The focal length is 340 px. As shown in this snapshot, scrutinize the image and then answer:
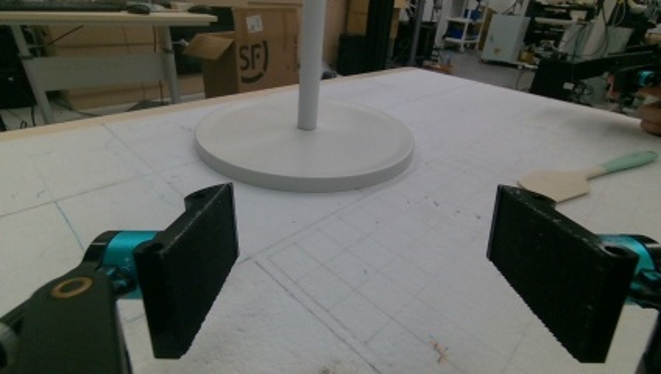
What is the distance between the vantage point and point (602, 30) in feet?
9.36

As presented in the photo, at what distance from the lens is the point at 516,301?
0.17 metres

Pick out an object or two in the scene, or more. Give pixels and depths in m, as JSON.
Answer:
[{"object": "spatula", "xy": [586, 176], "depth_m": 0.311}]

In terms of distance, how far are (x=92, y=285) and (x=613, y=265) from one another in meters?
0.09

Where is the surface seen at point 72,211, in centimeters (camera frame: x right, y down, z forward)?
(-16.3, 1.5, 21.2)

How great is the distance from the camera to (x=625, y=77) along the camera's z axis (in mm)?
393

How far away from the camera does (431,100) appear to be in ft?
1.70

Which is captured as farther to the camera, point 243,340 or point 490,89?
point 490,89

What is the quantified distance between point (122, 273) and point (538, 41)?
200.23 inches

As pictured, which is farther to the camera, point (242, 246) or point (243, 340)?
point (242, 246)

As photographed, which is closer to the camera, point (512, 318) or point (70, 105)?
point (512, 318)

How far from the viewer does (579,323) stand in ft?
0.23

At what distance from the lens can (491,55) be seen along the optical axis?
4412 mm

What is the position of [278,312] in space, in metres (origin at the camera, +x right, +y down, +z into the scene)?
(-0.024, 0.058, 0.157)

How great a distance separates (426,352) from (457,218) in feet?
0.38

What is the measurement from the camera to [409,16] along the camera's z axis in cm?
382.8

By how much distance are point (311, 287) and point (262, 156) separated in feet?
0.44

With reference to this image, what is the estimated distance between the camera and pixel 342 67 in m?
3.43
